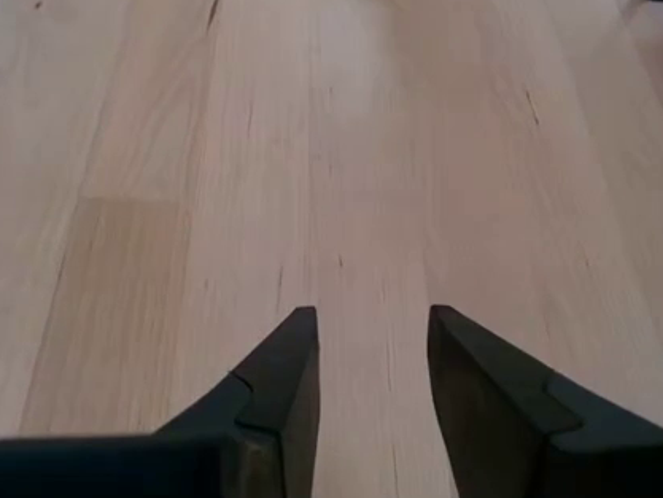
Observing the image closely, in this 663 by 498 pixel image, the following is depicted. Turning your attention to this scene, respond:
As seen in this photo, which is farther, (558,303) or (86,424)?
(558,303)

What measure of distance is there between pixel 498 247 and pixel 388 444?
9.5cm

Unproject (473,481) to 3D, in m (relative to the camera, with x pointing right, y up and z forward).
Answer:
(0.023, -0.037, 0.083)

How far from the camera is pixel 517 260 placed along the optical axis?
8.58 inches

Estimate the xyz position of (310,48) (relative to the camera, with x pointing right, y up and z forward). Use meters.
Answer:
(-0.011, 0.103, 0.266)

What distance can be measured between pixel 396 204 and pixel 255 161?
64mm

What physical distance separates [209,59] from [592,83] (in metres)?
0.202

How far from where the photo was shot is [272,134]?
0.236 m

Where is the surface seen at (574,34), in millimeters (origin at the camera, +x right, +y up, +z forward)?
(140, 123, 299)

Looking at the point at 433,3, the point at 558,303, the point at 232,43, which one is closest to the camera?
the point at 558,303

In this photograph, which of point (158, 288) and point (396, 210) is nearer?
point (158, 288)

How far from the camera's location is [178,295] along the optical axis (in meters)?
0.192

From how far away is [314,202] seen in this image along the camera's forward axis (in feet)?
0.722

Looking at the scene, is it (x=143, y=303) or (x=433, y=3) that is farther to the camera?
(x=433, y=3)

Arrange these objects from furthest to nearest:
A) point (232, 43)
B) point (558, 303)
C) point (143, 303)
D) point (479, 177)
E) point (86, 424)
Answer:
point (232, 43)
point (479, 177)
point (558, 303)
point (143, 303)
point (86, 424)

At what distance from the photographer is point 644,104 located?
276 mm

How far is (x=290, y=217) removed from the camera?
8.46 inches

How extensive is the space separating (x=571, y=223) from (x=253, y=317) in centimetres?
14.5

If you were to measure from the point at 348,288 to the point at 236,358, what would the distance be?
5.0cm

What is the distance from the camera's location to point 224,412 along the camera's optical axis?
0.063 m

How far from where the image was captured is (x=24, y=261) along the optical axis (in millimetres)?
191

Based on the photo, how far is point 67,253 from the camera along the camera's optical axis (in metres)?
0.195

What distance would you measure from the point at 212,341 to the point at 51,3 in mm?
204
